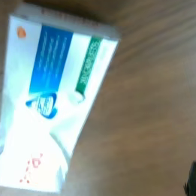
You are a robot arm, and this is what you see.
| z offset the spot at pixel <102, 163> from the spot at pixel <3, 92> | 8.2cm. |
| z offset the spot at pixel <153, 104> from the carton located at <52, 97> | 4.8cm. |
| the spot at pixel <53, 65> observed depth | 11.6cm. |
| camera range to the spot at pixel <131, 134> | 18.9cm. |
| viewer distance to the spot at pixel <99, 40> | 11.4cm. |
| the spot at pixel <154, 84> distance to camera | 16.4cm. |
| point-to-point distance the carton located at <52, 97>–the spot at pixel <153, 104> | 7.9cm. |
| point-to-point distance the spot at pixel <99, 40>–the spot at pixel <154, 84> | 6.4cm. |
